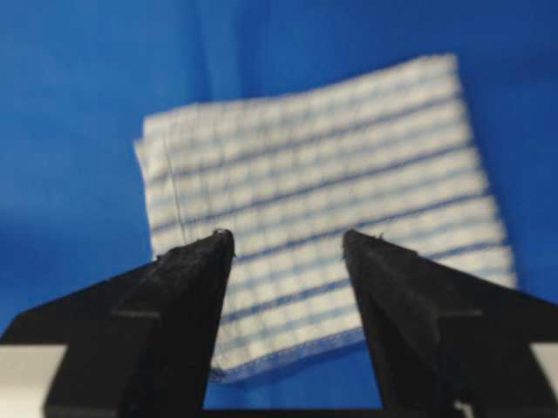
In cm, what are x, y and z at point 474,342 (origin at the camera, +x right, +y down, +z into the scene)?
(2.8, 1.8, 8.0)

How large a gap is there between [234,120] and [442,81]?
0.12m

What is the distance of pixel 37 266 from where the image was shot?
0.32 meters

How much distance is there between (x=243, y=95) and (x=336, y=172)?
0.237ft

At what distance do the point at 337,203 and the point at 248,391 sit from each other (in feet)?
0.36

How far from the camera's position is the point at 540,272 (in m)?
0.29

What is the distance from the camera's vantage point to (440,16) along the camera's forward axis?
33.0 centimetres

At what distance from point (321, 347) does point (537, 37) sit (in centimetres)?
21.2

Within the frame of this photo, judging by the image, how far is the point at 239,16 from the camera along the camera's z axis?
341 millimetres

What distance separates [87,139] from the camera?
1.087 ft

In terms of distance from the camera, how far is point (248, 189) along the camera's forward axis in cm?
31.3

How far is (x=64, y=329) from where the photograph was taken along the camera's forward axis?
8.3 cm

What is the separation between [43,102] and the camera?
339mm

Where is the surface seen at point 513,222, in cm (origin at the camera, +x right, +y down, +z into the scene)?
(12.6, 0.3, 29.9)

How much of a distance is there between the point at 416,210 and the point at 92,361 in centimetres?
25.0

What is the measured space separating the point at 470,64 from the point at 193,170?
0.551 feet

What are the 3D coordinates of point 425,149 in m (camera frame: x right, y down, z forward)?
(0.082, -0.037, 0.309)

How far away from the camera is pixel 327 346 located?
292 millimetres
